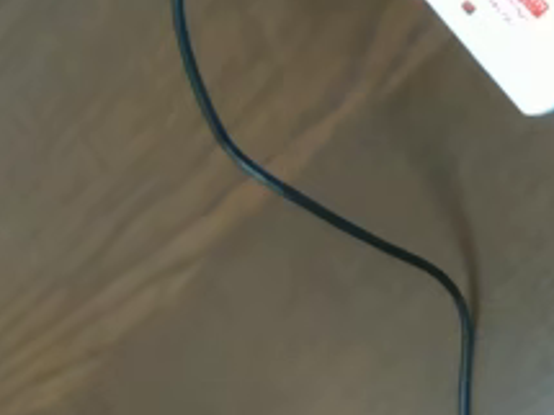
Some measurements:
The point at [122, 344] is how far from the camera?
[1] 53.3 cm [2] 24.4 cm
1
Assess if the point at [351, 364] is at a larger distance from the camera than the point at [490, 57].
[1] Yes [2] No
1
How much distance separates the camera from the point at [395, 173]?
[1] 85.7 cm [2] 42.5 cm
2
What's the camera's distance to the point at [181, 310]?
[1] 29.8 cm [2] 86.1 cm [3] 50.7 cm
3
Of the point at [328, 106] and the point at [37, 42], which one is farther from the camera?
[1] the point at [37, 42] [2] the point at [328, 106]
1
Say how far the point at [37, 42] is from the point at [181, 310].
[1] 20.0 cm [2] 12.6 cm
1
